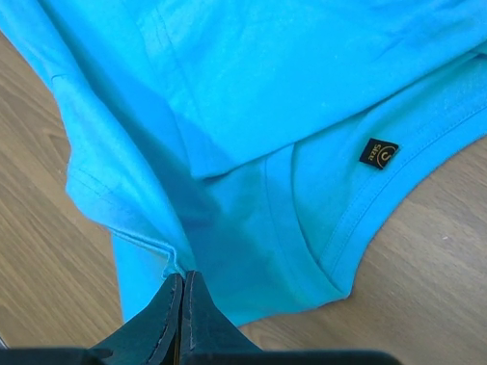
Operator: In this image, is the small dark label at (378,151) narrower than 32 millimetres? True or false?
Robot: True
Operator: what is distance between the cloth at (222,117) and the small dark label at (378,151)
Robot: 100 millimetres
